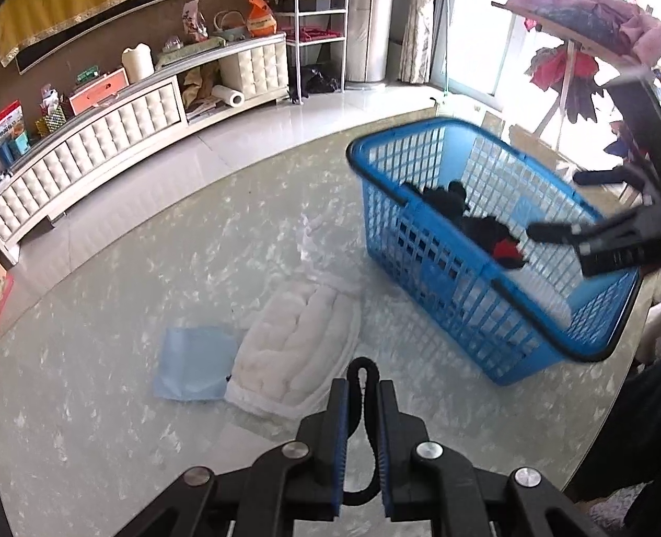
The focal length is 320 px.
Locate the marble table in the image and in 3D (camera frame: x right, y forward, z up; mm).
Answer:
(147, 278), at (-225, 347, -7)

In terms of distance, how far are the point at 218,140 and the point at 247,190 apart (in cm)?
113.4

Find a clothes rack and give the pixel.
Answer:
(586,33)

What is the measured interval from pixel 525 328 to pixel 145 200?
1333mm

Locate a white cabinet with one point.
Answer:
[111,142]

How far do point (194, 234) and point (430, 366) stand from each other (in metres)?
0.323

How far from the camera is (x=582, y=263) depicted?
0.147 meters

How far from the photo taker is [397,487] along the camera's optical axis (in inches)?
2.34

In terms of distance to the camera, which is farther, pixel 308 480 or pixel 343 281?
pixel 343 281

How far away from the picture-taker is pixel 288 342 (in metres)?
0.265

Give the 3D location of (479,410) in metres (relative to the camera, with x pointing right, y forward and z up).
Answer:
(0.134, 0.246, -0.127)

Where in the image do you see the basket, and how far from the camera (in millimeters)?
[387,179], 231 millimeters

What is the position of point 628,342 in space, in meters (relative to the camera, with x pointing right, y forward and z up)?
(0.382, 0.270, -0.083)

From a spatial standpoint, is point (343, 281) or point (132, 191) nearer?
point (343, 281)

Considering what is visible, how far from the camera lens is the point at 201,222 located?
0.401 metres

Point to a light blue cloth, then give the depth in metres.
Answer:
(194, 367), 0.277 metres

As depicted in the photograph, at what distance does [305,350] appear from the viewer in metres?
0.259

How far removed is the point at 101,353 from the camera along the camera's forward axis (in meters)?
0.285

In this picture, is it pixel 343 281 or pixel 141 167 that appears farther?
pixel 141 167

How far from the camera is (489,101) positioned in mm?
1631

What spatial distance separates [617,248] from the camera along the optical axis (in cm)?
12.4

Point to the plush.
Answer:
(461,210)

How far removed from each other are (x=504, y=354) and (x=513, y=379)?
33 millimetres
